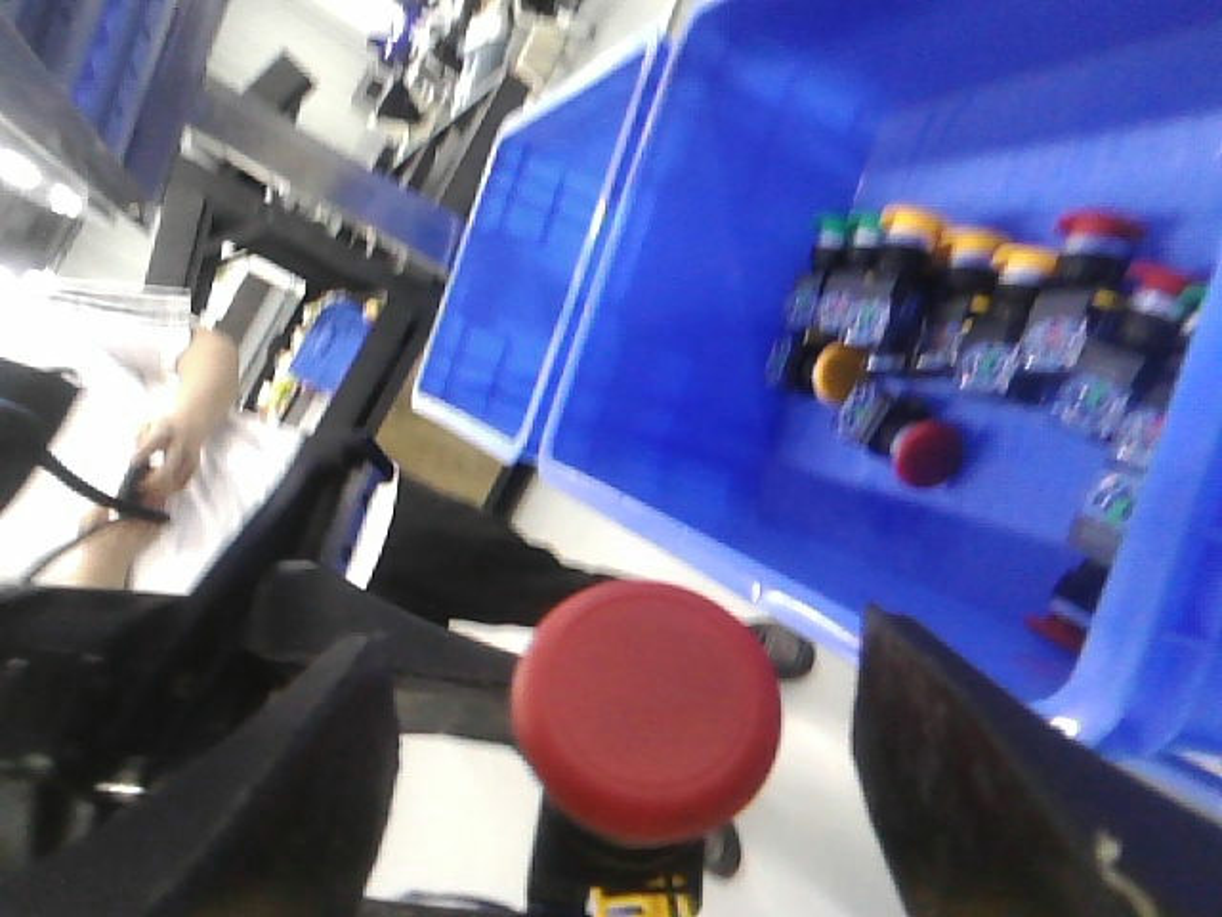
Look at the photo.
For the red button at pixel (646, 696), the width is 3.7 cm.
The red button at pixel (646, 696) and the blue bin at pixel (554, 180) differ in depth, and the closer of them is the red button.
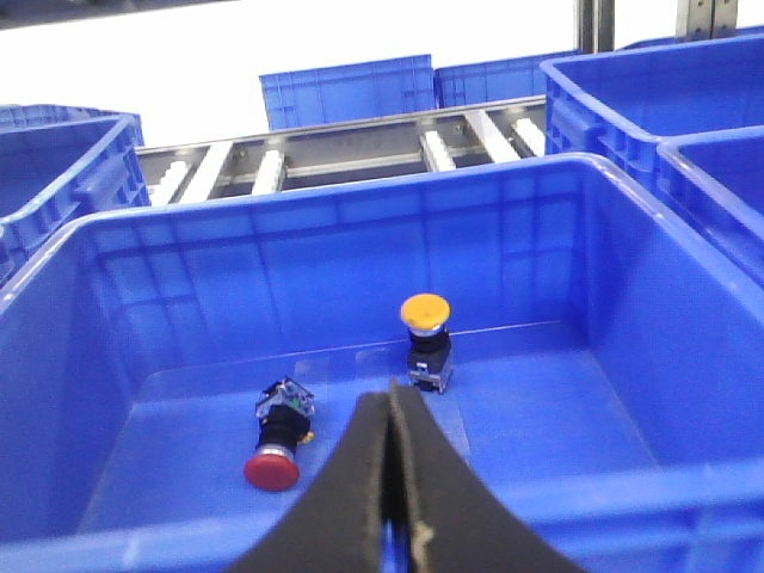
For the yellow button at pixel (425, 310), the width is 3.7 cm.
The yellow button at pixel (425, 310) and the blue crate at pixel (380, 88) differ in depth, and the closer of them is the yellow button.
